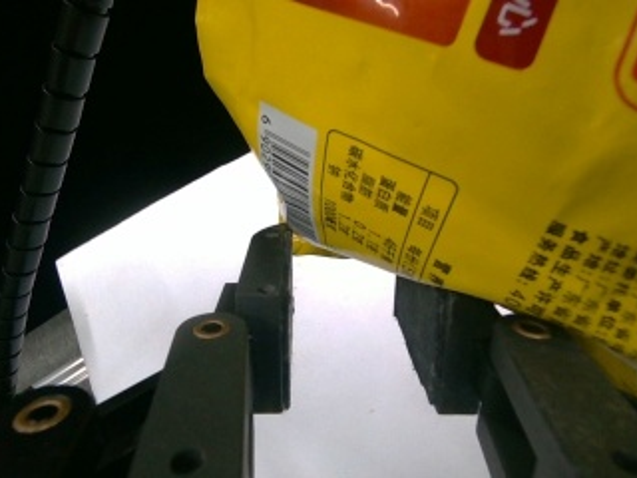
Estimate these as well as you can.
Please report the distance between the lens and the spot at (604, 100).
around 6.4 centimeters
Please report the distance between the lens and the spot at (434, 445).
around 20.5 centimeters
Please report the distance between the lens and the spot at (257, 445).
around 22.6 centimeters
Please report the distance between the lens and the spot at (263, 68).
around 6.7 centimeters
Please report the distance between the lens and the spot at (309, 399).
around 23.8 centimeters
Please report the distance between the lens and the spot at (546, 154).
around 7.0 centimeters
